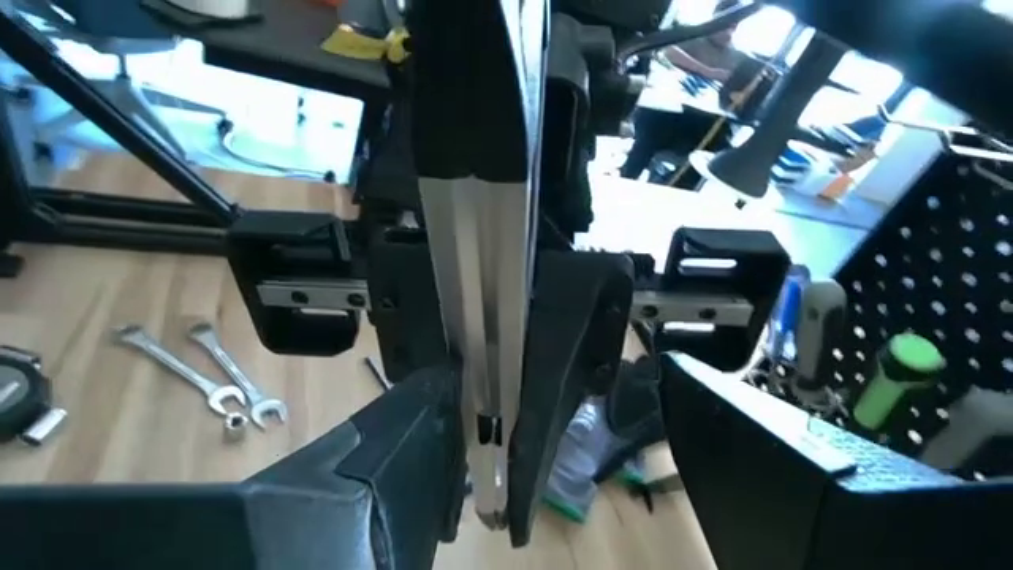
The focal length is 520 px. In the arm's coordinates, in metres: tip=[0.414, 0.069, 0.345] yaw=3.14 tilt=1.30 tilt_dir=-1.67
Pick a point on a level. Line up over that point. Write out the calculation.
Level: pixel (481, 271)
Going straight down, the gripper lands at: (525, 445)
Error right in the picture ≈ -0.023 m
Error up in the picture ≈ 0.005 m
Picture right, in the arm's axes = (cos(yaw), sin(yaw)) = (cos(3.14), sin(3.14)) = (-1.000, 0.002)
Picture up, in the arm's axes = (-sin(yaw), cos(yaw)) = (-0.002, -1.000)
Move = error right × picture right + error up × picture up = -0.023 × (-1.000, 0.002) + 0.005 × (-0.002, -1.000) = (0.023, -0.005) m
Target = tip + move = (0.414, 0.069) + (0.023, -0.005) = (0.437, 0.064) m
Distance to move = √(0.023² + (-0.005)²) = 0.024 m
Lined up before moving (within 0.02 m)? 0.024 ≥ 0.02, so no
